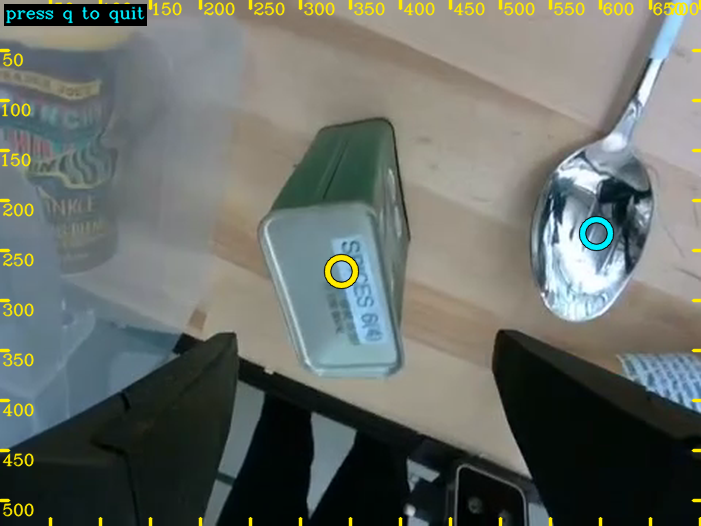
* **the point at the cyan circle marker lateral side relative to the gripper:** right
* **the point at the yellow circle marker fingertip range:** 1.1 in
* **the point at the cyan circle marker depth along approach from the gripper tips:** 2.5 in
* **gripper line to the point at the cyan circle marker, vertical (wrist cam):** up by 0.4 in
